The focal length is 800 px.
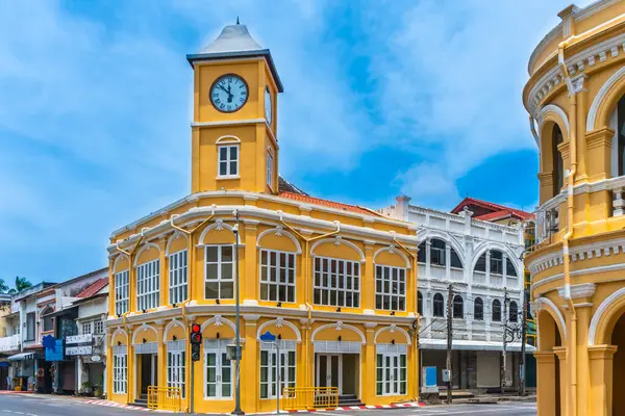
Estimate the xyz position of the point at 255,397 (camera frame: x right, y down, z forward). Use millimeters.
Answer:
(-2223, 7444, 31250)

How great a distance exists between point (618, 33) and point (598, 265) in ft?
11.0

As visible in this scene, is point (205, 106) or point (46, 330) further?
point (46, 330)

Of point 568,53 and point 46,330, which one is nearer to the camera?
point 568,53

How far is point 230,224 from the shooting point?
31.7 metres

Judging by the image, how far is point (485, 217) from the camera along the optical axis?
54188 mm

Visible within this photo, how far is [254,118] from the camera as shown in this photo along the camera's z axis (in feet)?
114

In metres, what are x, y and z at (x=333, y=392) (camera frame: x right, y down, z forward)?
(0.92, 8.00, 34.53)

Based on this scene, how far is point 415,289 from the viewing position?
38344 mm

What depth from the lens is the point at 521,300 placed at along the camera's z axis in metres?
48.5

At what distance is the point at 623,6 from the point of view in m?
11.7

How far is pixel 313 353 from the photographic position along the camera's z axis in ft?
111

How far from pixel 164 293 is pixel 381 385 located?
1072 centimetres

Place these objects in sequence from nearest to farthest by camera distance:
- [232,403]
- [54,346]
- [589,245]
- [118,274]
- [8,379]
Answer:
[589,245] < [232,403] < [118,274] < [54,346] < [8,379]

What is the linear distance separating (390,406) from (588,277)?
2573 cm

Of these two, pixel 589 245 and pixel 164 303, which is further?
pixel 164 303

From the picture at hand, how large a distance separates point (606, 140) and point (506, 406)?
93.4ft

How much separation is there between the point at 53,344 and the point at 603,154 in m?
46.2

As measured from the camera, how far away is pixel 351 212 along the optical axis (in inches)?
1420

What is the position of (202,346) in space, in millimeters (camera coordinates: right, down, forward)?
(-4323, 5470, 31391)

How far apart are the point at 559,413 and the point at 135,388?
2694 centimetres

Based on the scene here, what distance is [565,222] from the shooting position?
12281 mm

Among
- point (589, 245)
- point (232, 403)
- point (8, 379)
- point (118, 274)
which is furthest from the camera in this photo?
point (8, 379)
